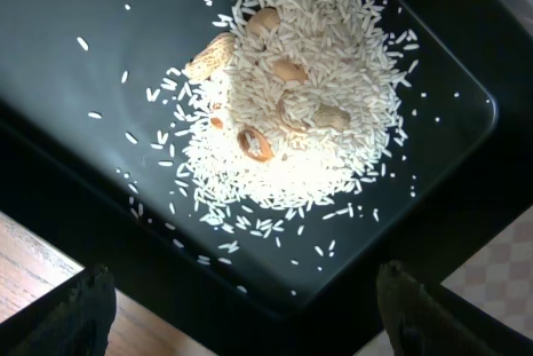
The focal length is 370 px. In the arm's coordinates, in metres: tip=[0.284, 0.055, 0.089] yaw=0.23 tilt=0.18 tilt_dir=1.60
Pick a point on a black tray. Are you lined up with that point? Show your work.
Black tray: at (26, 167)
Where the gripper would land: (236, 166)
Error right in the image ≈ -0.099 m
Error up in the image ≈ 0.002 m
Image right, in the arm's axes = (cos(yaw), sin(yaw)) = (cos(0.23), sin(0.23)) = (0.974, 0.228)
Image up, in the arm's axes = (-sin(yaw), cos(yaw)) = (-0.228, 0.974)
Move = error right * image right + error up * image up = -0.099 * (0.974, 0.228) + 0.002 * (-0.228, 0.974) = (-0.097, -0.021) m
New position = tip + move = (0.284, 0.055) + (-0.097, -0.021) = (0.187, 0.034) m
Distance to move = sqrt((-0.097)^2 + (-0.021)^2) = 0.099 m
Lined up (within 0.02 m)? 0.099 >= 0.02, so no
